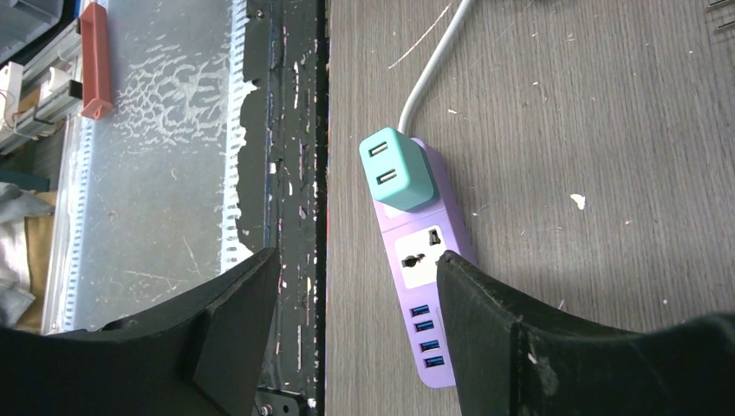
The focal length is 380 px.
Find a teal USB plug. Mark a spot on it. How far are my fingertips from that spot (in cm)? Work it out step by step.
Where the fingertips would meet: at (355, 258), depth ≈ 14.9 cm
Teal USB plug: at (391, 155), depth ≈ 20.9 cm
Ahead = object depth - fingertip depth = 20.9 - 14.9 = 6.0 cm
Right of the fingertips ≈ 1.9 cm
Down from the fingertips ≈ -5.0 cm
Total distance = √(ahead² + right² + down²) = √(6.0² + 1.9² + (-5.0)²) = 8.0 cm
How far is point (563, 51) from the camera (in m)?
0.239
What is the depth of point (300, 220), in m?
0.342
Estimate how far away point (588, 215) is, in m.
0.220
